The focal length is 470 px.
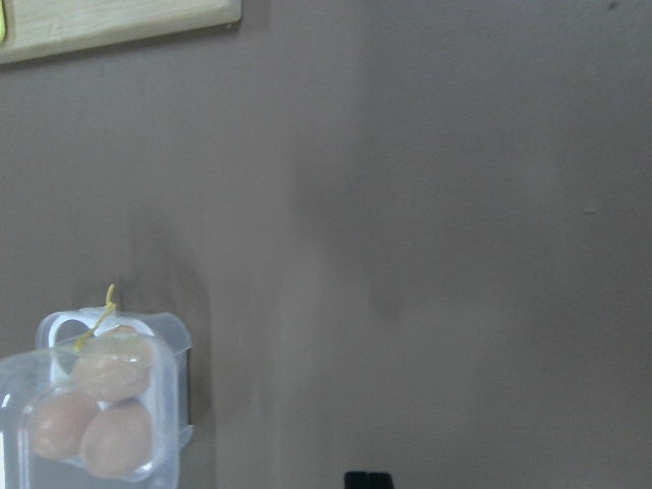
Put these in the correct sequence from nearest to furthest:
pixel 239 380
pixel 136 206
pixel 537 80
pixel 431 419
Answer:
1. pixel 537 80
2. pixel 431 419
3. pixel 239 380
4. pixel 136 206

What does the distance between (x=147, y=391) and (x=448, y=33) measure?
0.269 metres

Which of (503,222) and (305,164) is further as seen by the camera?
(305,164)

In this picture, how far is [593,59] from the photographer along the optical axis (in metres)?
0.225

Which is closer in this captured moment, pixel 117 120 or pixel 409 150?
pixel 409 150

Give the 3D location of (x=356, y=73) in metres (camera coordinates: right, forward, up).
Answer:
(0.016, 0.270, 0.097)

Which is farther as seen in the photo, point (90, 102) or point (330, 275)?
point (90, 102)

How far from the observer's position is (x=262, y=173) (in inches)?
11.64

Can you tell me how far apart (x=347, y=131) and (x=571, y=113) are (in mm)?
115

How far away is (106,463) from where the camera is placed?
28.3cm

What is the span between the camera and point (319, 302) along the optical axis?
28.4 cm

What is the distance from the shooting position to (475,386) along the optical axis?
0.251 m

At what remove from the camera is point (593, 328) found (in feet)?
0.750

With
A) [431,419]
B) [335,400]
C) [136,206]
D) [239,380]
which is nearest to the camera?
[431,419]

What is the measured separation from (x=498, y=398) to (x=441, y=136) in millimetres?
142

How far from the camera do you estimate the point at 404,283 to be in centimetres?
26.3

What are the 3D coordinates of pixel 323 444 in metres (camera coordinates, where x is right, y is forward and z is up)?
(-0.002, 0.286, -0.122)

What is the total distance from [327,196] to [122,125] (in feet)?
0.550

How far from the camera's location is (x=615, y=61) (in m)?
0.221

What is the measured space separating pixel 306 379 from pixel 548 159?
18.4 centimetres

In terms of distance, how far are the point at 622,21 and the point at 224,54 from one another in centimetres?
22.1

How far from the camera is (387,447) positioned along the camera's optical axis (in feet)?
0.887

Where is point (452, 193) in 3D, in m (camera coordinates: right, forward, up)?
(0.067, 0.252, 0.027)
